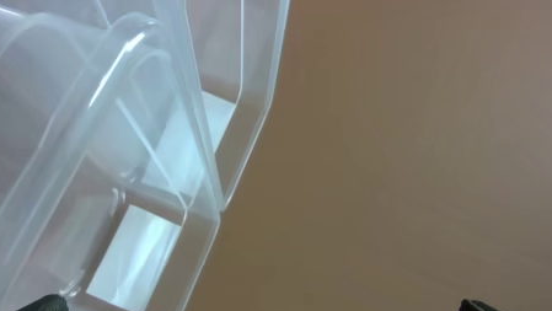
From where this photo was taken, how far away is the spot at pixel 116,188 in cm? 36.3 centimeters
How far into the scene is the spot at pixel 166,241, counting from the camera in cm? 39.2 centimeters
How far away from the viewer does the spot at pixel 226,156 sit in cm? 39.5 centimeters
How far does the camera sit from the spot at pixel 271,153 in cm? 41.5 centimeters
